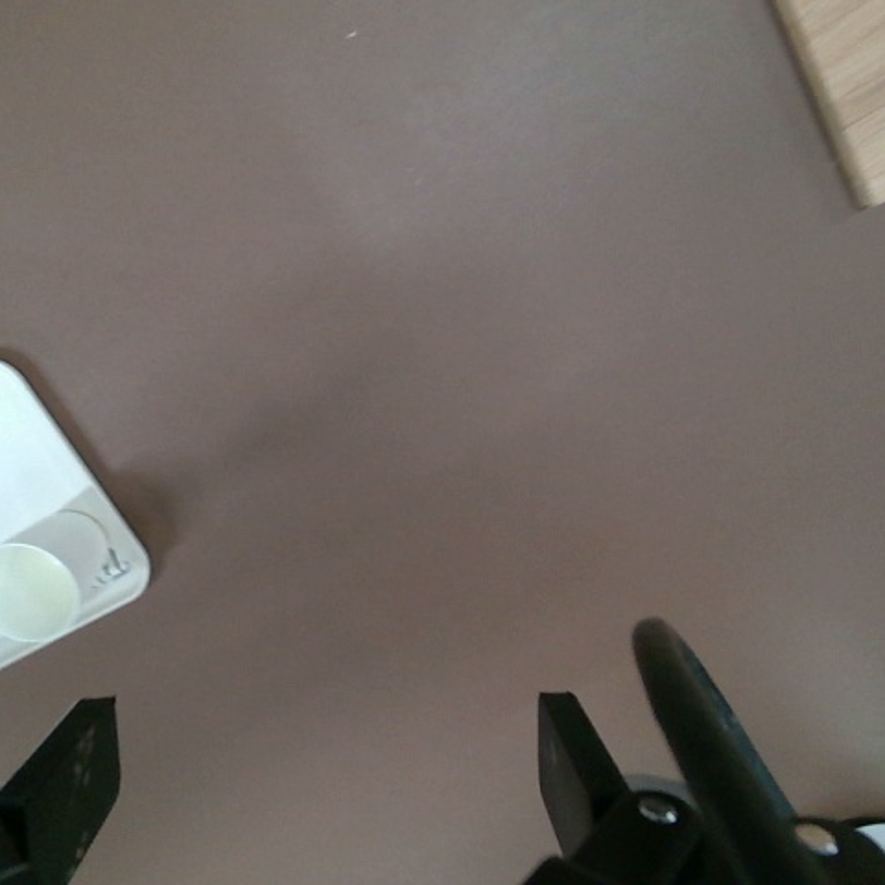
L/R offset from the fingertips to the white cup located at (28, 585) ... left by 22.9 cm
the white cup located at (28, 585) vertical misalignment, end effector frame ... down by 7.7 cm
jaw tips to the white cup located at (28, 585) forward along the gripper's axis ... 32.9 cm
